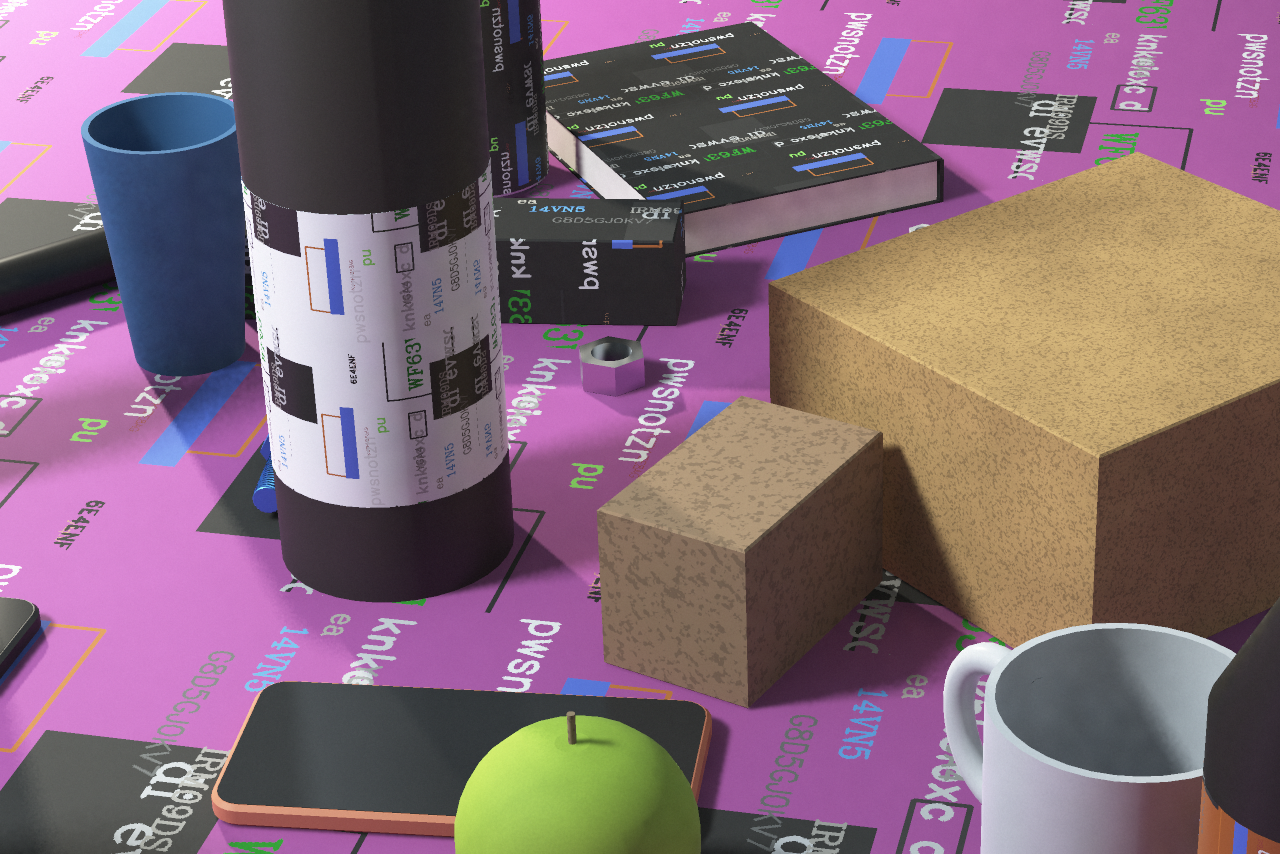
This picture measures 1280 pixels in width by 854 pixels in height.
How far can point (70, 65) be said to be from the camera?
156.7cm

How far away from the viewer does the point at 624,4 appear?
1.62 meters

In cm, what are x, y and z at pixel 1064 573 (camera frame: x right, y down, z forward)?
(14.4, 5.0, 99.0)

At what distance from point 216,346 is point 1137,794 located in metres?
0.55

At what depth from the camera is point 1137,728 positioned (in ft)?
2.93

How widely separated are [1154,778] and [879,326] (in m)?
0.28

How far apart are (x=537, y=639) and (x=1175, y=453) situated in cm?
23.5

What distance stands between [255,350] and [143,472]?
0.11 m

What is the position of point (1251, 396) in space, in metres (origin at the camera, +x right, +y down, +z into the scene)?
(0.207, -0.010, 0.993)

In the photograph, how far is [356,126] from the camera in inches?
38.67

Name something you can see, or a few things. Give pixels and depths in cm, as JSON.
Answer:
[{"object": "book", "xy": [731, 137], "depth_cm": 138.8}]

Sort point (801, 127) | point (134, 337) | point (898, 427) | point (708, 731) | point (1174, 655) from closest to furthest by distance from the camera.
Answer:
point (1174, 655) < point (708, 731) < point (898, 427) < point (134, 337) < point (801, 127)

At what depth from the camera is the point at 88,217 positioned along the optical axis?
138.8 centimetres

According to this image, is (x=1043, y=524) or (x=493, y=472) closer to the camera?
(x=1043, y=524)

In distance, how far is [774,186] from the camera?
1336 mm

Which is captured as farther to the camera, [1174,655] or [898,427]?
[898,427]

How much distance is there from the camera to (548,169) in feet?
4.62

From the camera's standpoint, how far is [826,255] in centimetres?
132.1
